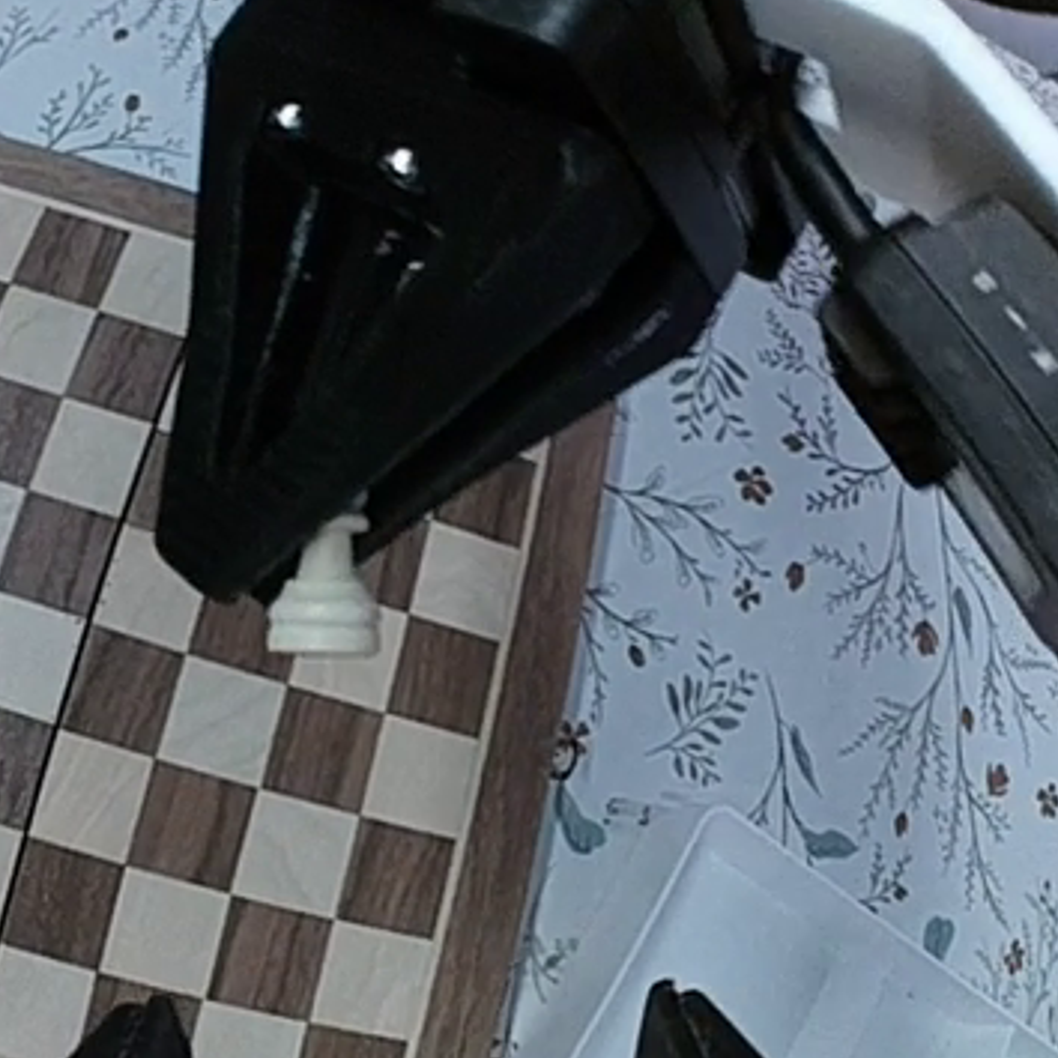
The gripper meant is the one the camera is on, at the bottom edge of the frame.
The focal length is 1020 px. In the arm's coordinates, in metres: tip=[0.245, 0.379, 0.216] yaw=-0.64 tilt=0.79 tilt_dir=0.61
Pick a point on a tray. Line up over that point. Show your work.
Tray: pixel (838, 1014)
Going straight down, the gripper lands at: (204, 914)
Offset right in the picture ≈ 0.219 m
Offset up in the picture ≈ -0.055 m
Picture right, in the arm's axes = (cos(yaw), sin(yaw)) = (cos(-0.64), sin(-0.64)) = (0.802, -0.597)
Picture up, in the arm's axes = (-sin(yaw), cos(yaw)) = (0.597, 0.802)
Move = offset right * picture right + offset up * picture up = 0.219 * (0.802, -0.597) + (-0.055) * (0.597, 0.802) = (0.143, -0.175) m
New position = tip + move = (0.245, 0.379) + (0.143, -0.175) = (0.388, 0.204) m
Distance to move = sqrt(0.143^2 + (-0.175)^2) = 0.226 m
Lined up already (within 0.02 m)? 0.226 >= 0.02, so no
